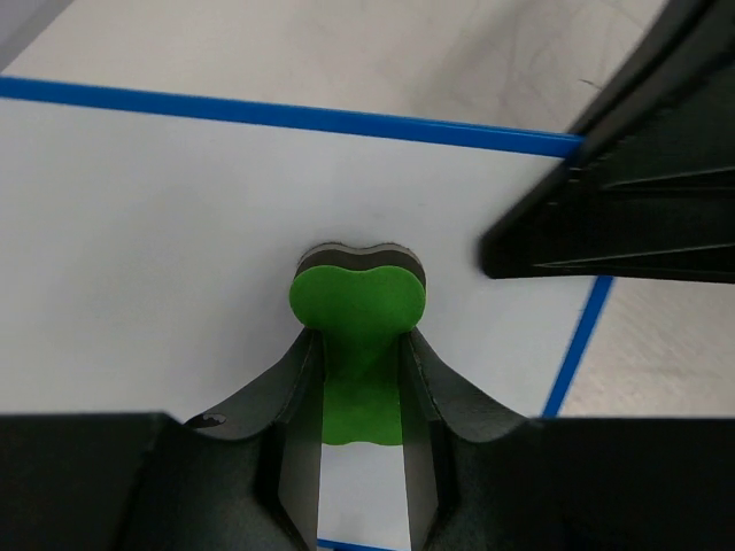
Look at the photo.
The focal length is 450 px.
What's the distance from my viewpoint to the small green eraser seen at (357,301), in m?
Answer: 0.127 meters
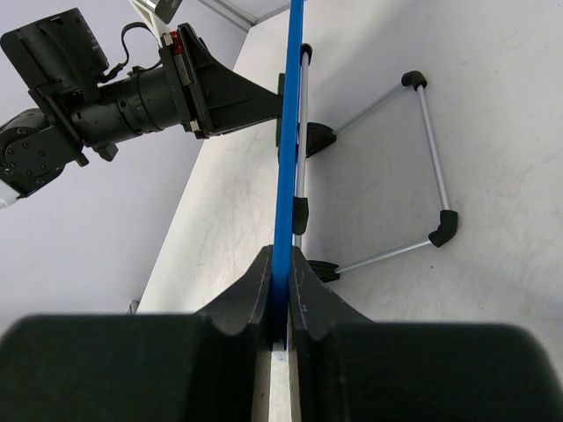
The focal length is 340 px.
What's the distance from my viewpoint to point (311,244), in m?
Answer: 0.341 meters
